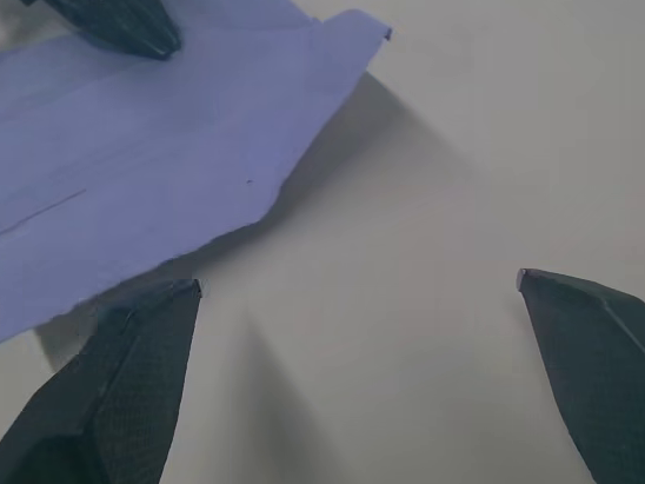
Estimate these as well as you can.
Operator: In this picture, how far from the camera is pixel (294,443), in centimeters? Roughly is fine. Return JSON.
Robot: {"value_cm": 12}
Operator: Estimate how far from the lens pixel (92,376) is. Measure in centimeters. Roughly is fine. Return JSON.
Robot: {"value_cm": 6}
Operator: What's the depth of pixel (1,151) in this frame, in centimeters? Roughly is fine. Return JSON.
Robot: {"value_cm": 18}
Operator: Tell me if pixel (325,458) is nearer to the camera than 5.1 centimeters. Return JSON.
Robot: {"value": false}
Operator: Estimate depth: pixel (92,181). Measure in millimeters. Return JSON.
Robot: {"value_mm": 161}
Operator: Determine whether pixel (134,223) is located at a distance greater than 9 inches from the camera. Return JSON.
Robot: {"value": false}
